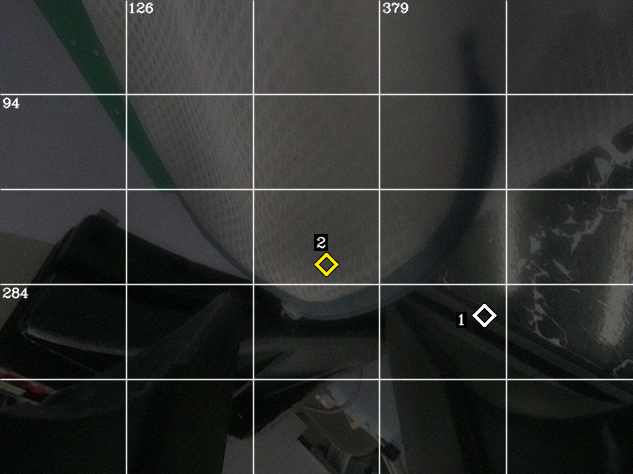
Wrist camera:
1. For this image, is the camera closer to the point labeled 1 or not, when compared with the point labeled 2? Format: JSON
{"result": false}
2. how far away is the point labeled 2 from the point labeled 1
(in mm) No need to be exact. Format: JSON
{"result_mm": 285}
